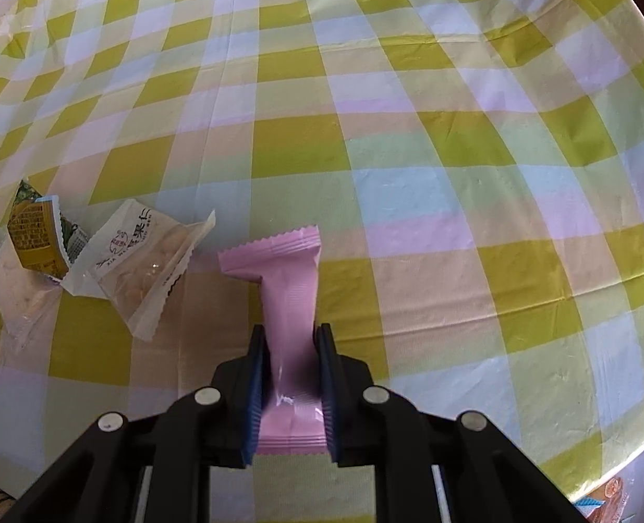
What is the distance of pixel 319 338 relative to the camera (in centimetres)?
10.6

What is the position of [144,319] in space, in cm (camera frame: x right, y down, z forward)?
(-6.9, 2.3, 11.0)

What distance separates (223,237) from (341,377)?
9.6 cm

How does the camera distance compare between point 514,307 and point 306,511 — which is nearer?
point 306,511

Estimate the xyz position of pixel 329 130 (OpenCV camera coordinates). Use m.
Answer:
(0.006, -0.083, 0.192)

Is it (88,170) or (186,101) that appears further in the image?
(186,101)

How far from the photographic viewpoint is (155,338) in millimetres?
128

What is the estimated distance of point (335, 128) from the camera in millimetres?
193

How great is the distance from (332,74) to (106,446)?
0.870 ft

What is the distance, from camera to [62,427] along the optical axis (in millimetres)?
102

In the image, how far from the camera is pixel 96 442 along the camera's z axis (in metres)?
0.051

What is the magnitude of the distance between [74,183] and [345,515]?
259mm

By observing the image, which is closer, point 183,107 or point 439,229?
point 439,229

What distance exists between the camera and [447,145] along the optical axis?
0.186 metres

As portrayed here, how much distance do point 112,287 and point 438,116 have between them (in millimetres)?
222

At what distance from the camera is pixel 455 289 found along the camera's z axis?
0.139 m

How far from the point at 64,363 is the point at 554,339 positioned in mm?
245

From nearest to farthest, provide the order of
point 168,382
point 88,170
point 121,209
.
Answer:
point 168,382, point 121,209, point 88,170

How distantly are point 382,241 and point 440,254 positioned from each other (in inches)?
1.16

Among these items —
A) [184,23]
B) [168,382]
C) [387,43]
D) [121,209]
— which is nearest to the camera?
[168,382]

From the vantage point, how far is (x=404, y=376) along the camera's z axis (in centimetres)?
12.1

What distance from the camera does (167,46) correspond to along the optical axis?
0.269m

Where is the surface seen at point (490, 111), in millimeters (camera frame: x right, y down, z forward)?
(131, -112, 201)
